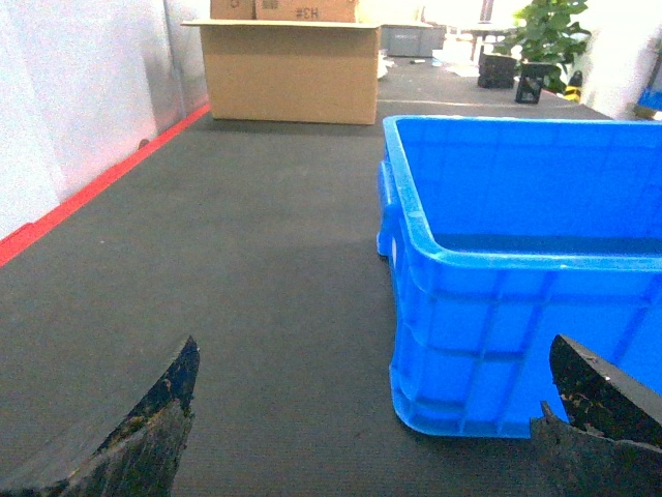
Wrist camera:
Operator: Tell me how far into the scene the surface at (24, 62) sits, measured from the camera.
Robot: 0.626 m
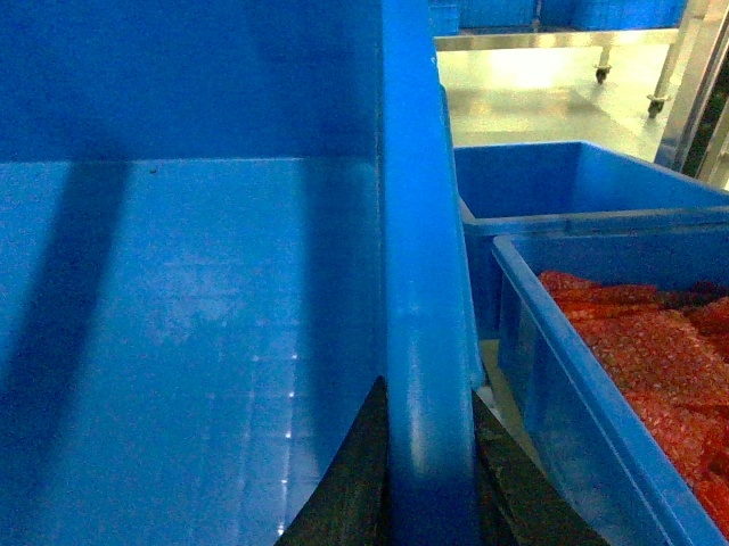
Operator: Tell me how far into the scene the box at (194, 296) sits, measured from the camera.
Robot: 0.271 m
